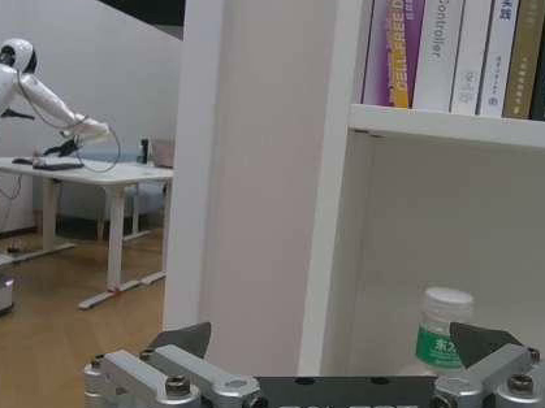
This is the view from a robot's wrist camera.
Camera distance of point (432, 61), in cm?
Point (432, 61) sits about 41.4cm away.
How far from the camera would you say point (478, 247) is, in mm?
It's about 587mm away.
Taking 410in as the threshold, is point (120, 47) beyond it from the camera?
no
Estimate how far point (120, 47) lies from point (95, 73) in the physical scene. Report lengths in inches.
The distance is about 17.5in.
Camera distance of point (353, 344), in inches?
Roughly 25.2in.
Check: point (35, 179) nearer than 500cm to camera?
yes
